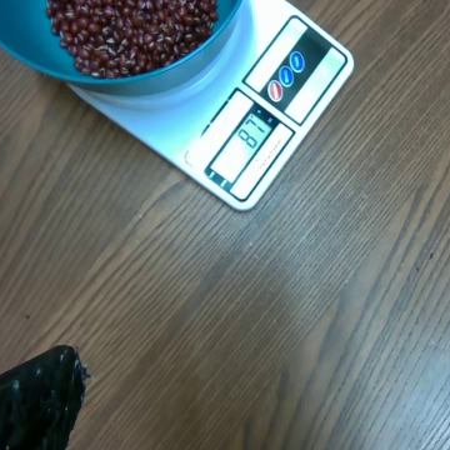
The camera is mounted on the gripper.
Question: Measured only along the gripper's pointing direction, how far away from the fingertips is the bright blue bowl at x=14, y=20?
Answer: 20.0 centimeters.

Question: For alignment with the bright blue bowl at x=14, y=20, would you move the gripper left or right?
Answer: Left.

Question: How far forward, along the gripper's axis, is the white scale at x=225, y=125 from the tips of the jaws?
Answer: 23.1 centimeters.

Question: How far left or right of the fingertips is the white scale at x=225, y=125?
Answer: Left: 4.1 centimeters.

